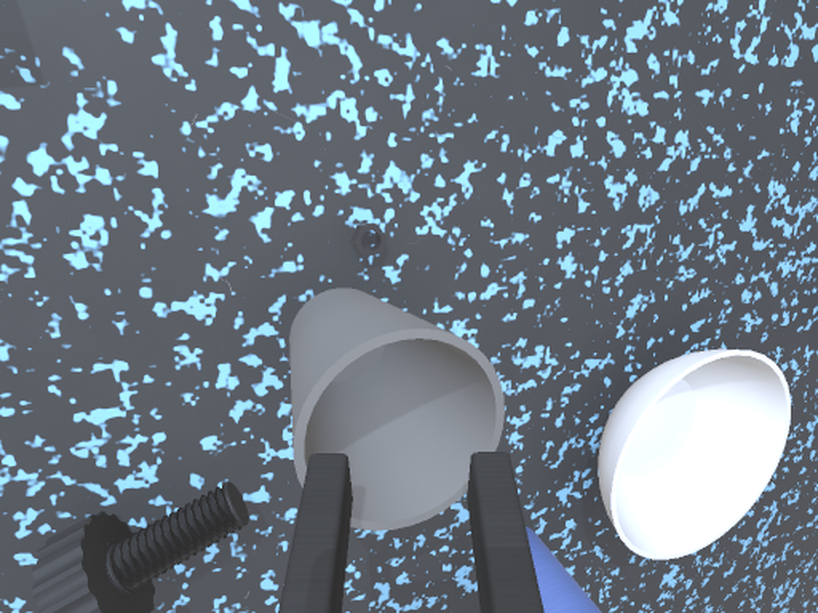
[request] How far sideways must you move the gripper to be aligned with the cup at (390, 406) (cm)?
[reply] 0.7 cm to the left
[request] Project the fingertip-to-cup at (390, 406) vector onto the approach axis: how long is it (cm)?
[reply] 6.4 cm
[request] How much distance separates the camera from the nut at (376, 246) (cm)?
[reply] 21.5 cm
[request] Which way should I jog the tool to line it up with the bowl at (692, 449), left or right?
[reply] right
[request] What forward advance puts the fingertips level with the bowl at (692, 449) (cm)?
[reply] 13.2 cm
